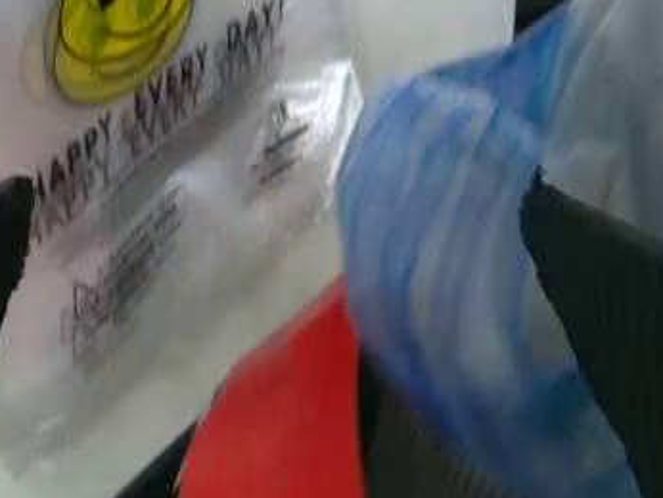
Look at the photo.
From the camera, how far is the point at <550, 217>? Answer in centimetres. 12.8 centimetres
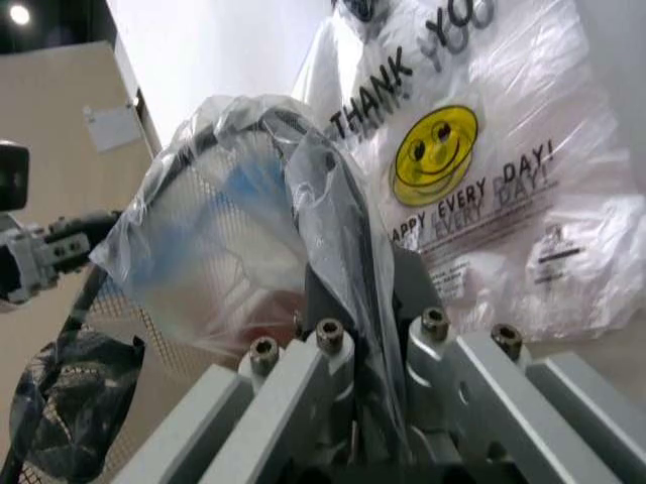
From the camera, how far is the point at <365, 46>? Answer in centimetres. 40.5 centimetres
